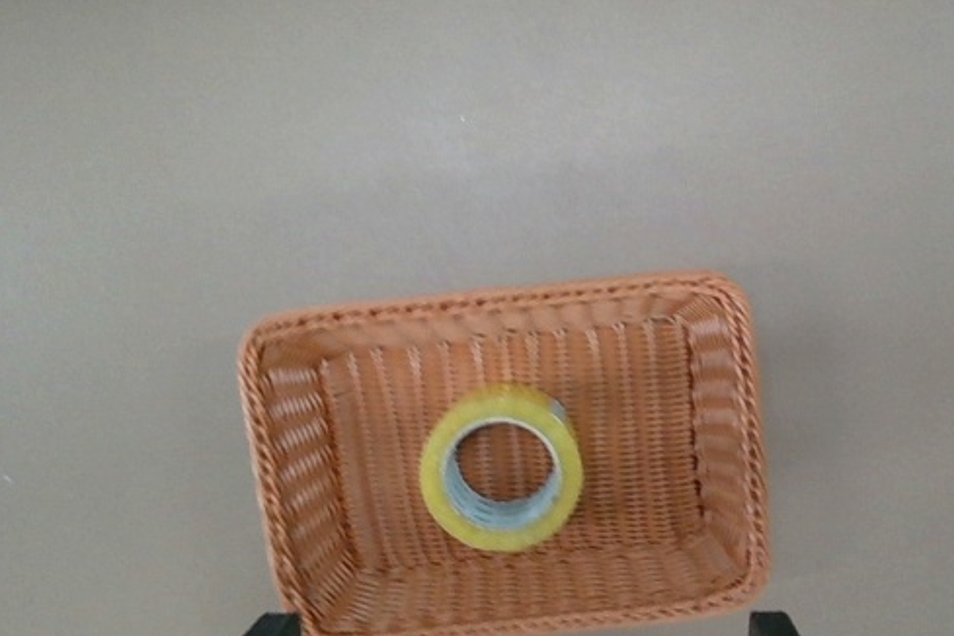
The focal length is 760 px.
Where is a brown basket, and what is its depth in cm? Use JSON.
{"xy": [644, 356], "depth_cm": 56.4}
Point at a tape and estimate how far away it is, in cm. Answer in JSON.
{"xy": [480, 521], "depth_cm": 53.3}
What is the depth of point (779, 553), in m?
0.59
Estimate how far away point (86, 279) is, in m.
0.55
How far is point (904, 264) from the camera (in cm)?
56.6
